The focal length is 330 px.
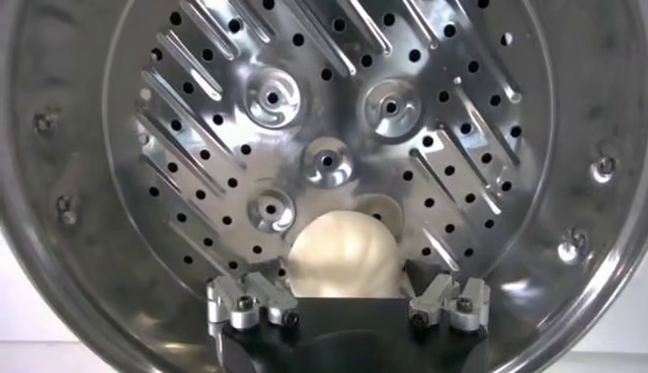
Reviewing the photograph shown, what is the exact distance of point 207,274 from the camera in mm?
249

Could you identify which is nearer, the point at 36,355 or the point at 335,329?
the point at 335,329

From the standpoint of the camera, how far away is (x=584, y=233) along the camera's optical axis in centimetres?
17.9

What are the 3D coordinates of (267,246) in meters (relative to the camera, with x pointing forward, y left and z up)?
(0.239, 0.043, -0.042)

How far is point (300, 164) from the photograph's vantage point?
0.218m

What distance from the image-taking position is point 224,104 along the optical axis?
0.205m

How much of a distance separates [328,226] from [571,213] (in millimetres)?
147

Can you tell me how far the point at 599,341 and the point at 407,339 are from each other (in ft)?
1.608

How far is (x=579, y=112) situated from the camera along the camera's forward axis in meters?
0.177

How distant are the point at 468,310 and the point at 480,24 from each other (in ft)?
0.503

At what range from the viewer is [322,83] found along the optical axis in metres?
0.200

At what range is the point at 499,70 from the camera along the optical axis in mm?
194

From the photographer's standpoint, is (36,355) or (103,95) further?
(36,355)

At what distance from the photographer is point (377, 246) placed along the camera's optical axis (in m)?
0.227

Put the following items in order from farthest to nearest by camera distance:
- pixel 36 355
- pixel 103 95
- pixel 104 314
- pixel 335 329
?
pixel 36 355 > pixel 103 95 > pixel 104 314 > pixel 335 329

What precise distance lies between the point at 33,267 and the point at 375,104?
19.9cm

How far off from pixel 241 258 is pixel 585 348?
1.652ft

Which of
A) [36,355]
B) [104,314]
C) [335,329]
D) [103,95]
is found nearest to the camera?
[335,329]

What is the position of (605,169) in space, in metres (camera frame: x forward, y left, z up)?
(0.169, -0.143, 0.009)

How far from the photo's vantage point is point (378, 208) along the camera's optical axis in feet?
0.744

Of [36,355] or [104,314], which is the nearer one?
[104,314]

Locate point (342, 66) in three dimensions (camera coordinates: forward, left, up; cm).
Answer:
(19.6, -0.9, 7.2)

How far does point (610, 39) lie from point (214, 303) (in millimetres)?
219
